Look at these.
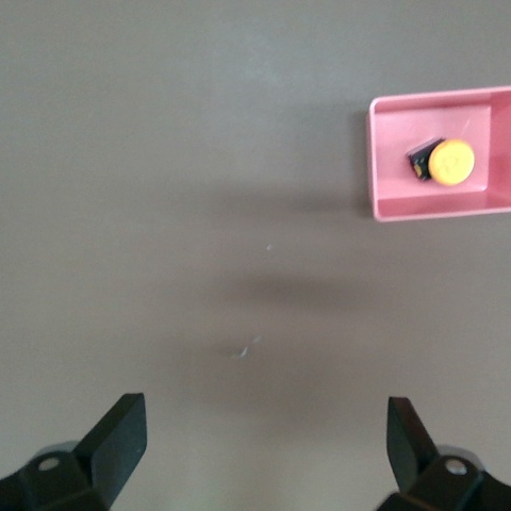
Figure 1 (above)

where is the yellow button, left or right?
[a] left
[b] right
b
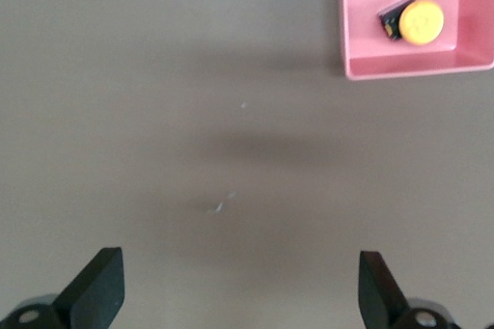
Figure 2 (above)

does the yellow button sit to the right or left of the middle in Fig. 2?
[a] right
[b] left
a
